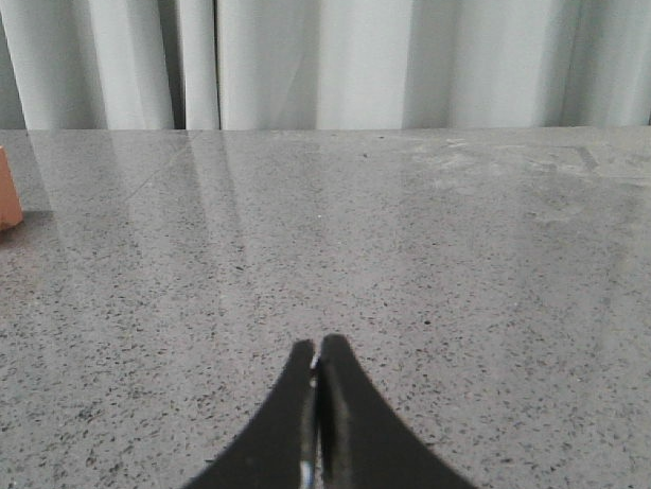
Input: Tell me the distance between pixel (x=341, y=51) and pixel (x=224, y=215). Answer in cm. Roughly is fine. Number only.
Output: 31
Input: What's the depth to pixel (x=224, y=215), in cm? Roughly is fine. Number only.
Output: 41
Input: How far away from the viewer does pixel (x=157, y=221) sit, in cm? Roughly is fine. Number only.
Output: 41
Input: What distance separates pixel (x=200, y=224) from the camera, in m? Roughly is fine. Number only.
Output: 0.40
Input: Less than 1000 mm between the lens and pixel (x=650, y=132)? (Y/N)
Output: Y.
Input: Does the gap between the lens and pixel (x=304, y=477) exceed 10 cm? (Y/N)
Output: N.
